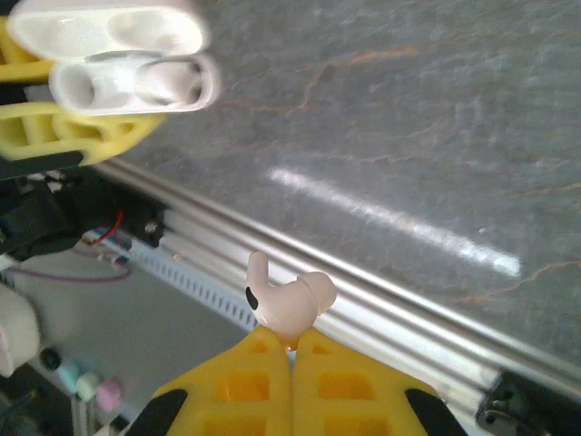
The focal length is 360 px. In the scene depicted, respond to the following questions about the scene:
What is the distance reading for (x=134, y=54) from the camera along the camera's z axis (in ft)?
0.402

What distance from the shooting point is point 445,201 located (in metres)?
0.293

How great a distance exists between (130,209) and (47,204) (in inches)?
3.69

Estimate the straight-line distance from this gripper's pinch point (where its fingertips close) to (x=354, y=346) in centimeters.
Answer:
31.6

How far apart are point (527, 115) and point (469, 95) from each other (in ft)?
0.137

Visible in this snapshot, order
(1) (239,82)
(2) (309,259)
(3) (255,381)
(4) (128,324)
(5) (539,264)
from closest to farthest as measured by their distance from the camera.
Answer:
(3) (255,381), (5) (539,264), (1) (239,82), (2) (309,259), (4) (128,324)

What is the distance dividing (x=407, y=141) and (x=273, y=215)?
156 millimetres

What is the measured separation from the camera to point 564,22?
22.7cm

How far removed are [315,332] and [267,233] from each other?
304 millimetres

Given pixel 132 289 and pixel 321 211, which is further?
pixel 132 289

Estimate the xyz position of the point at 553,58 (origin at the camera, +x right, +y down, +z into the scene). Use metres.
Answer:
(0.173, -0.104, 0.234)

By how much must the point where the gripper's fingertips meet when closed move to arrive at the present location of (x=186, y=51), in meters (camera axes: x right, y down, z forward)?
(-0.037, -0.091, 0.028)

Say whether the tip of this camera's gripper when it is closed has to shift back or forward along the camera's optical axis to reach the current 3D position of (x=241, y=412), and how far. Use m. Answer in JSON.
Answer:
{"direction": "back", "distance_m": 0.036}

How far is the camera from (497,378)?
322 mm

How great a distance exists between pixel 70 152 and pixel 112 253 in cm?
45.5

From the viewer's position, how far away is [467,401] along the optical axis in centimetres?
34.1

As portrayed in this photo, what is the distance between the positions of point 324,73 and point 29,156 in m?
0.237

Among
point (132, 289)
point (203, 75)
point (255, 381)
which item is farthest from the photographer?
point (132, 289)

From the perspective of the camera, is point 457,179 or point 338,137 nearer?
point 457,179

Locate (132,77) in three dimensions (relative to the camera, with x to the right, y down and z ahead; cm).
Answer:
(-5.9, -5.0, 12.8)

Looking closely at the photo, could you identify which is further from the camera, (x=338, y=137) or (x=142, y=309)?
(x=142, y=309)

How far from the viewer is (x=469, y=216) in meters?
0.288

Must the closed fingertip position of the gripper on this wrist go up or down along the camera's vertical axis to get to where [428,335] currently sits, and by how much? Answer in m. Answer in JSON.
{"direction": "down", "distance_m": 0.081}

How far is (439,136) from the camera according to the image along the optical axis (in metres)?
0.280

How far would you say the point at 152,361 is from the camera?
0.580 metres

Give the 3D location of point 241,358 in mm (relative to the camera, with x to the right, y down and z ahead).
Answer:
(-11, 30, 75)

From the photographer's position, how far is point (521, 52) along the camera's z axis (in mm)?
241
